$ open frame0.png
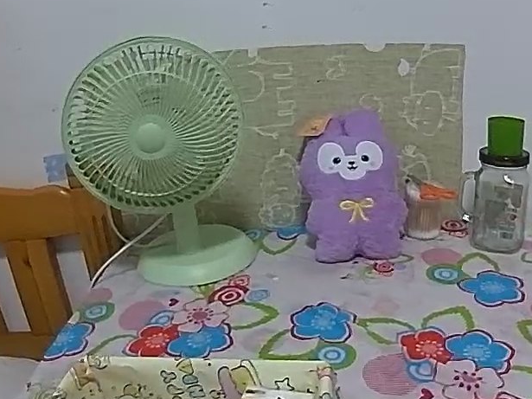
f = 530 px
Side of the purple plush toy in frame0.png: right.
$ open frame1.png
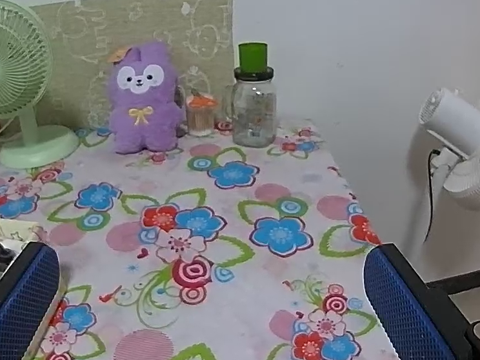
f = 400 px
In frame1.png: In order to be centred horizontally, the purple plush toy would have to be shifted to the right.
